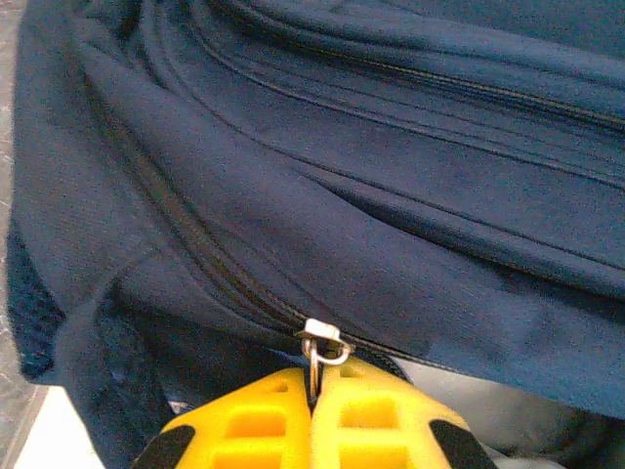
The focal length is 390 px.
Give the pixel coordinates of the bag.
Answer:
[370,195]

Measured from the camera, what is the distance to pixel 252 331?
0.310 feet

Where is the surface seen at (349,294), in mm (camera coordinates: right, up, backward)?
(10, -14, -93)

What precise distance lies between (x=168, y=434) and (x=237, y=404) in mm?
13

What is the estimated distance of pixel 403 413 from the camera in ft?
0.216

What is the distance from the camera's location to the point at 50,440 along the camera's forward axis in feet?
0.480

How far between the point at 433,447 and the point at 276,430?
0.029m

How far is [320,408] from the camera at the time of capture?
6.7 cm

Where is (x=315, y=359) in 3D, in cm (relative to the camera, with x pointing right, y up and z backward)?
(0.2, -2.7, -8.4)

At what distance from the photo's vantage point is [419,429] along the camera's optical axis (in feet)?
0.198

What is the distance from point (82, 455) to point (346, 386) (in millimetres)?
130

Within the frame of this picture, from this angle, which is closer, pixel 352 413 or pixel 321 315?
pixel 352 413

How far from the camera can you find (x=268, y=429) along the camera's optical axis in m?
0.070

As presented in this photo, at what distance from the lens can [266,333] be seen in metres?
0.094

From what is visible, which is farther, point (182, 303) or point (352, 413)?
point (182, 303)

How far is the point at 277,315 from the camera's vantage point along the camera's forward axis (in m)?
0.094
